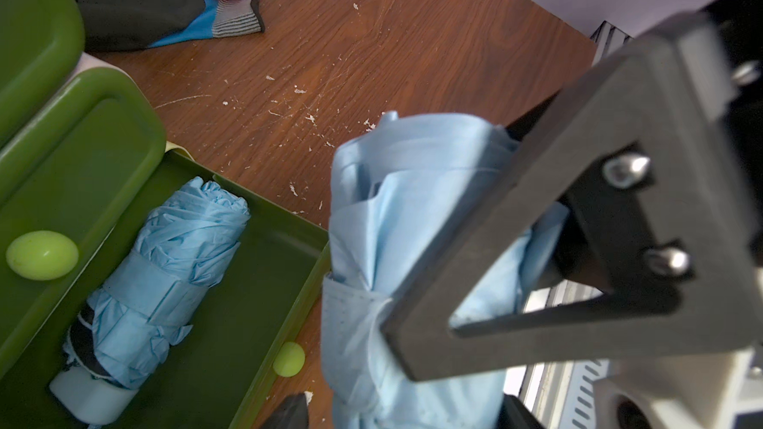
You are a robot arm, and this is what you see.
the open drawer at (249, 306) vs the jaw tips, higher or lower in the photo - higher
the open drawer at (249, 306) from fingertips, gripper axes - left: 13.0 cm; down: 7.9 cm; forward: 14.2 cm
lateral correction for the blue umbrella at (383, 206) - left: 0.3 cm
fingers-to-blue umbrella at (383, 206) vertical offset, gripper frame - up: 6.1 cm
